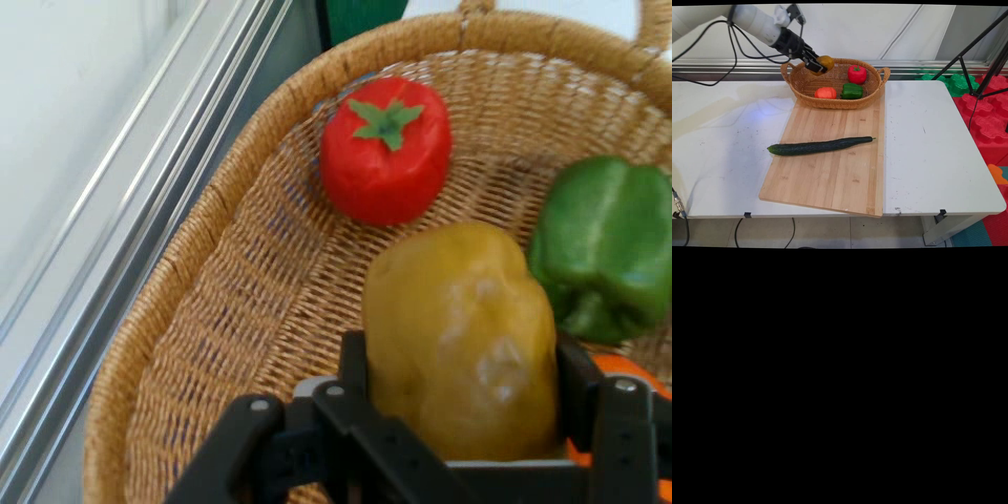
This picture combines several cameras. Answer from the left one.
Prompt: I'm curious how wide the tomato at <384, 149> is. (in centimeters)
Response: 6.6 centimeters, roughly.

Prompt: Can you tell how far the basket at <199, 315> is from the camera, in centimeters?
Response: About 32.0 centimeters from the camera.

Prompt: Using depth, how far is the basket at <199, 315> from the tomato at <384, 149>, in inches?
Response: 4.9 inches

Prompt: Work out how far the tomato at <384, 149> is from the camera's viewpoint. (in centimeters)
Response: About 31.6 centimeters from the camera.

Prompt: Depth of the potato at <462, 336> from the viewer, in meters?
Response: Close to 0.149 meters.

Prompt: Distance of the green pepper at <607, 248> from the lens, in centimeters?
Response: Its depth is about 28.0 centimeters.

